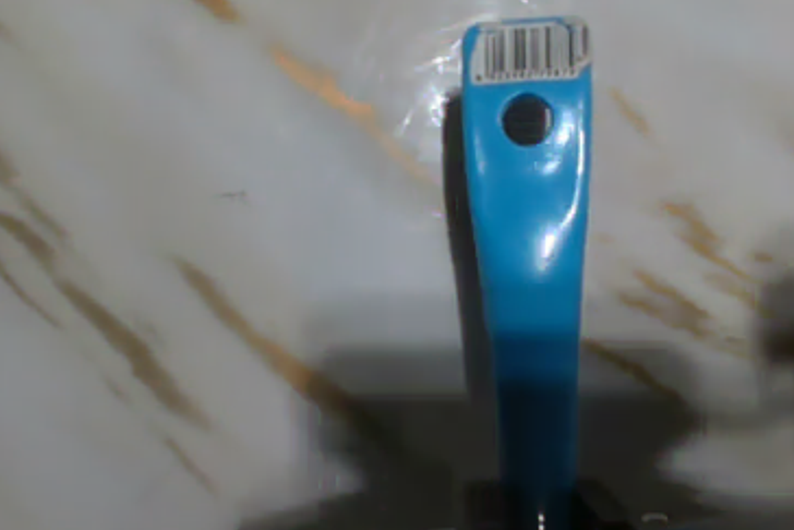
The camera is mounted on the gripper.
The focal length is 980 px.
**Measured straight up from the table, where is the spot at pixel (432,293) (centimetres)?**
Around 0.0 centimetres

